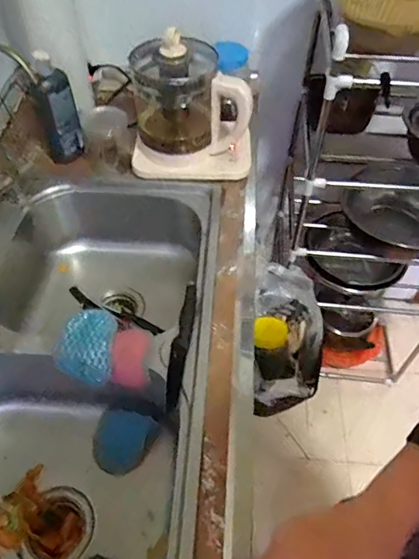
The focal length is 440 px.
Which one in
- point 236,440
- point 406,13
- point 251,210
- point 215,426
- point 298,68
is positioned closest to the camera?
point 215,426

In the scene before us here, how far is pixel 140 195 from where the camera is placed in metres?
0.840

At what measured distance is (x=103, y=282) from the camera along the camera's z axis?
0.940 meters

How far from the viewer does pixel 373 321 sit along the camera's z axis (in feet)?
4.585

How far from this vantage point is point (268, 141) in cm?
123.8

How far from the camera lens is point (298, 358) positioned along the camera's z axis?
32.95 inches

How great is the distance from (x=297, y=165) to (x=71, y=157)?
0.556 m

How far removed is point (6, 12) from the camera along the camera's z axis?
0.794 metres

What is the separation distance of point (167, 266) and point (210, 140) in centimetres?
27.7

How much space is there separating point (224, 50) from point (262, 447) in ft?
3.456

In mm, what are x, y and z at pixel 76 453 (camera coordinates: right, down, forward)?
(-215, 281, 715)

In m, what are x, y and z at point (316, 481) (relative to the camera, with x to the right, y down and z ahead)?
(0.309, 0.580, 1.276)

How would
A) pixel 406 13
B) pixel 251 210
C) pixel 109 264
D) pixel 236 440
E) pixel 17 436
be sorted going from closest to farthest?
pixel 406 13 → pixel 17 436 → pixel 251 210 → pixel 109 264 → pixel 236 440

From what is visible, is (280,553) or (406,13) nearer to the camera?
(280,553)

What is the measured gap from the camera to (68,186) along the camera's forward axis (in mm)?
825

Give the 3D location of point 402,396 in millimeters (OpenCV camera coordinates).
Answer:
(613, 371, 1411)

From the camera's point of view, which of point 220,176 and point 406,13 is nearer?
point 406,13

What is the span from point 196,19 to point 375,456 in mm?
1276

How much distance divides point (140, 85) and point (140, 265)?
0.361 m

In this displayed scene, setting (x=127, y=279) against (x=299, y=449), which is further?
(x=299, y=449)

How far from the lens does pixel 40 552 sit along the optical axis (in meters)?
0.644

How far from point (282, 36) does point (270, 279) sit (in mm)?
596

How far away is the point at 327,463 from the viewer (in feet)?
4.242
